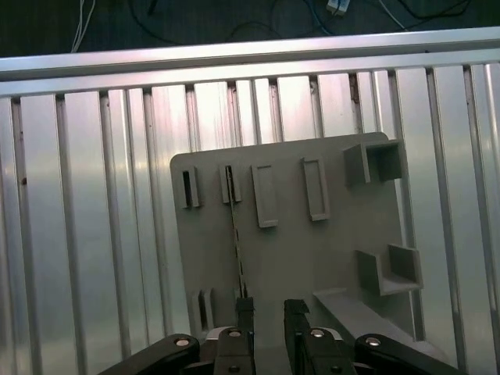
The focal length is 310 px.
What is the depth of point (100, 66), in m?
0.28
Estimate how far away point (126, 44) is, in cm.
110.1
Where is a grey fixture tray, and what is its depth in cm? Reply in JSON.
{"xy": [316, 205], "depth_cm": 27.9}
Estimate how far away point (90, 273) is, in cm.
28.0
